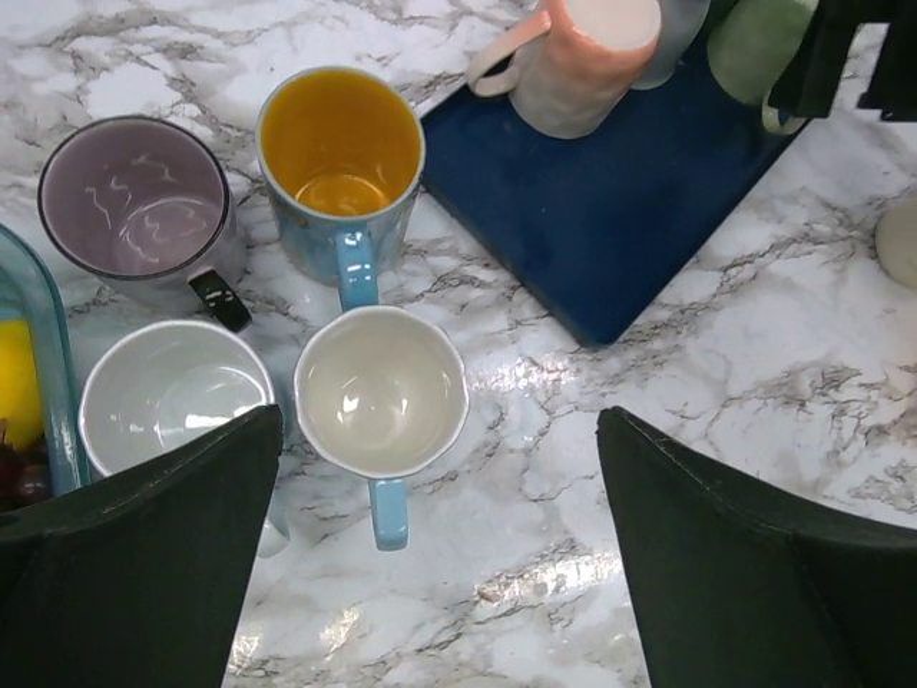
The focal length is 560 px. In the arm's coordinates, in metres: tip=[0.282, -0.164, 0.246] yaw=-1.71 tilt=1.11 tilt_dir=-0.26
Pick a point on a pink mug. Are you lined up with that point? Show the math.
Pink mug: pixel (581, 50)
Where the gripper would land if it went straight down: (389, 448)
Gap right in the picture ≈ 0.117 m
Gap up in the picture ≈ 0.254 m
Picture right, in the arm's axes = (cos(yaw), sin(yaw)) = (cos(-1.71), sin(-1.71)) = (-0.139, -0.990)
Picture up, in the arm's axes = (-sin(yaw), cos(yaw)) = (0.990, -0.139)
Move = gap right * picture right + gap up * picture up = 0.117 * (-0.139, -0.990) + 0.254 * (0.990, -0.139) = (0.235, -0.151) m
Target = tip + move = (0.282, -0.164) + (0.235, -0.151) = (0.517, -0.315) m
Distance to move = sqrt(0.235^2 + (-0.151)^2) = 0.279 m
Lined up (within 0.02 m)? 0.279 >= 0.02, so no
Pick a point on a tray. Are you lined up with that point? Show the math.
Tray: pixel (596, 218)
Where the gripper would land if it went straight down: (389, 448)
Gap right in the picture ≈ 0.164 m
Gap up in the picture ≈ 0.182 m
Picture right, in the arm's axes = (cos(yaw), sin(yaw)) = (cos(-1.71), sin(-1.71)) = (-0.139, -0.990)
Picture up, in the arm's axes = (-sin(yaw), cos(yaw)) = (0.990, -0.139)
Move = gap right * picture right + gap up * picture up = 0.164 * (-0.139, -0.990) + 0.182 * (0.990, -0.139) = (0.157, -0.188) m
Target = tip + move = (0.282, -0.164) + (0.157, -0.188) = (0.439, -0.352) m
Distance to move = sqrt(0.157^2 + (-0.188)^2) = 0.245 m
Lined up (within 0.02 m)? 0.245 >= 0.02, so no
